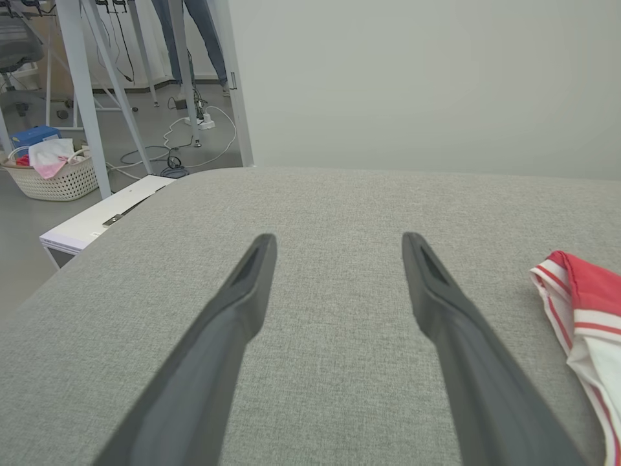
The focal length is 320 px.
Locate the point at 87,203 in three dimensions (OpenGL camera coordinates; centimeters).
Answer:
(-84.0, 11.2, -120.2)

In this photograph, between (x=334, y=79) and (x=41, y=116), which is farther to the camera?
(x=41, y=116)

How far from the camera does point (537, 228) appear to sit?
12.05 inches

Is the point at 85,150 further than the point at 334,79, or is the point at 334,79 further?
the point at 85,150

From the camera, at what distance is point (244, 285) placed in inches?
3.22

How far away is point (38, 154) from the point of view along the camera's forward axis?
3.988ft

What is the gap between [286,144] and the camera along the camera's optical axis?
736mm

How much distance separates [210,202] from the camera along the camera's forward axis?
408mm

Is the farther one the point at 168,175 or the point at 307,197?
the point at 168,175

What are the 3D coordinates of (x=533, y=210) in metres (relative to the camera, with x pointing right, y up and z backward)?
(0.250, 0.026, -0.338)

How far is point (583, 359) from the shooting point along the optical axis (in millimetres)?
186

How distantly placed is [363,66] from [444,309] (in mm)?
626

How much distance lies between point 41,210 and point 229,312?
4.997ft

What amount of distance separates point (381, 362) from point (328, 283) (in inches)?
3.13

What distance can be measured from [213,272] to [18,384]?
155mm

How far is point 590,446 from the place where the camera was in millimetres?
161

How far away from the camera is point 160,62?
2682 millimetres
